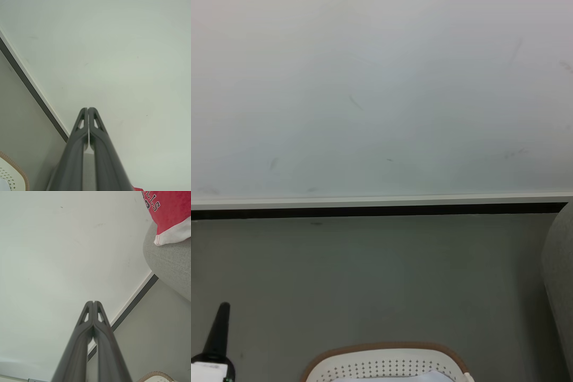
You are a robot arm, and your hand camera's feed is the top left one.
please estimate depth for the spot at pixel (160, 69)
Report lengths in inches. 24.8
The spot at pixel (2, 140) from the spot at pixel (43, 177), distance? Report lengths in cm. 31.0
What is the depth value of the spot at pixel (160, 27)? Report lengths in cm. 54.4
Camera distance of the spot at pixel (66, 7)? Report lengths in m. 0.517
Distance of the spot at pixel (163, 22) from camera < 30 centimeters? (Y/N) N.
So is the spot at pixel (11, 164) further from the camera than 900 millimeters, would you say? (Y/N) N.
